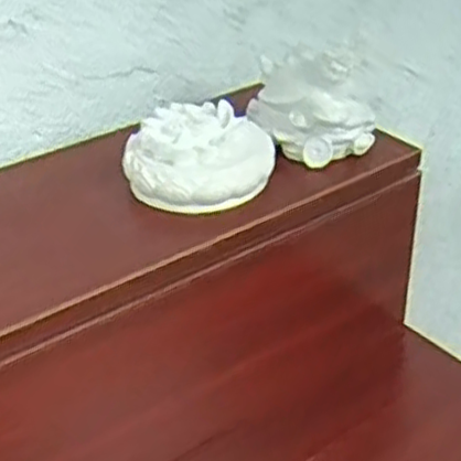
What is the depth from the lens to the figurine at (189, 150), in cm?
63.2
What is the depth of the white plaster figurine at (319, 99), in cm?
68.1
